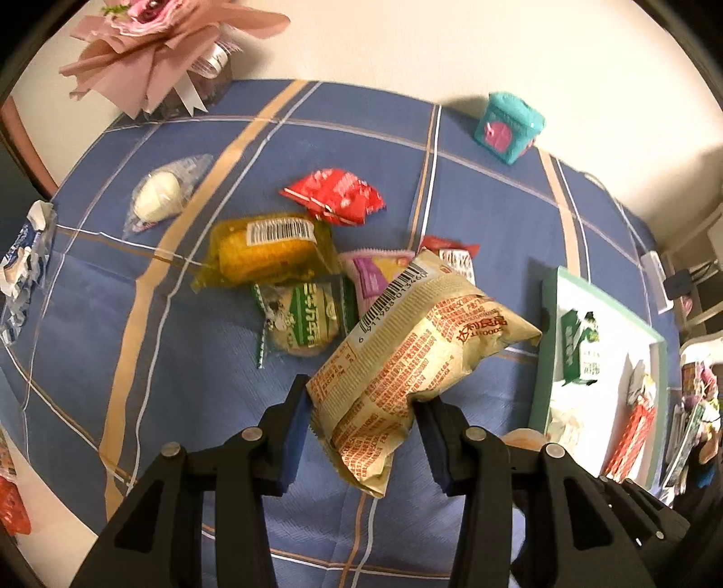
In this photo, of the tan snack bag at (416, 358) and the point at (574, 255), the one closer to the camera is the tan snack bag at (416, 358).
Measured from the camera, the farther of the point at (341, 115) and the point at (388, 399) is the point at (341, 115).
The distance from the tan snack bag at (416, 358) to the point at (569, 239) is 32.8cm.
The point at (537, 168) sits 32.2cm from the camera.
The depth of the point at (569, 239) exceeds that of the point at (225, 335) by 8.0cm.
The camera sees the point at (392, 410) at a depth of 9.2cm.
